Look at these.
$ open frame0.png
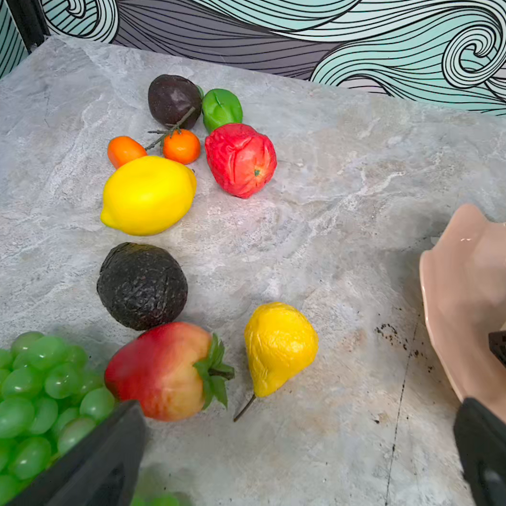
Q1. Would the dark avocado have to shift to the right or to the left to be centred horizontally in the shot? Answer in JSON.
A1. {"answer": "right"}

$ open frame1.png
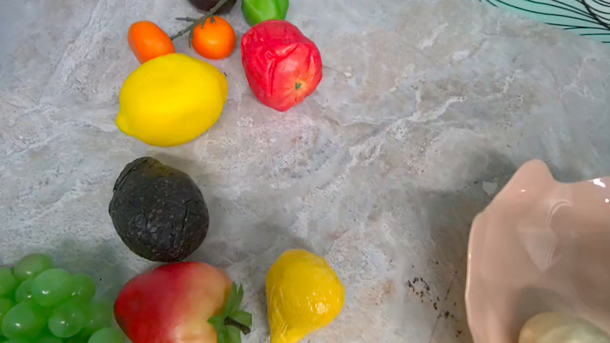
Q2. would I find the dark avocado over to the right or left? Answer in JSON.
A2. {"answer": "left"}

